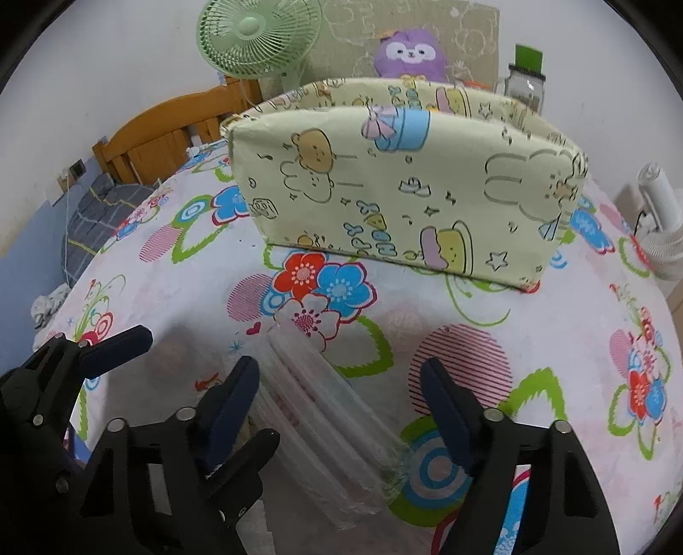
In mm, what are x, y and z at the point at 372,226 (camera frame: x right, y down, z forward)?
(19, -37, 142)

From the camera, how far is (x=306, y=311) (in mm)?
155

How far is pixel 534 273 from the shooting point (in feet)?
0.41

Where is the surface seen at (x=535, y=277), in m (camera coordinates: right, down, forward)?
(0.117, -0.009, 0.126)

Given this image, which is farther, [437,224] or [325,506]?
[437,224]

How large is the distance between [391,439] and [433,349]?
5.2 cm

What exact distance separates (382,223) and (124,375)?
204mm

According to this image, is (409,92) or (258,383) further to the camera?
(409,92)

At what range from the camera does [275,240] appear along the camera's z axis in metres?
0.18

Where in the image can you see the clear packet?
(329, 427)

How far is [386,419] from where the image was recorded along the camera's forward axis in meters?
0.11

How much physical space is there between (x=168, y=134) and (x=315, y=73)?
1.718 ft

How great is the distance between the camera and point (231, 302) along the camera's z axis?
165 mm

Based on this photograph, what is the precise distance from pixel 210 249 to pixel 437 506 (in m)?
0.23

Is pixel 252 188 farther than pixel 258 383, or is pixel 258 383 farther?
pixel 252 188

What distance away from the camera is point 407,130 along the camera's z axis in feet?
0.30

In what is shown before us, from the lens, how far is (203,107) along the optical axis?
1.716 ft

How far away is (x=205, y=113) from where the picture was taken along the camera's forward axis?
1.769ft
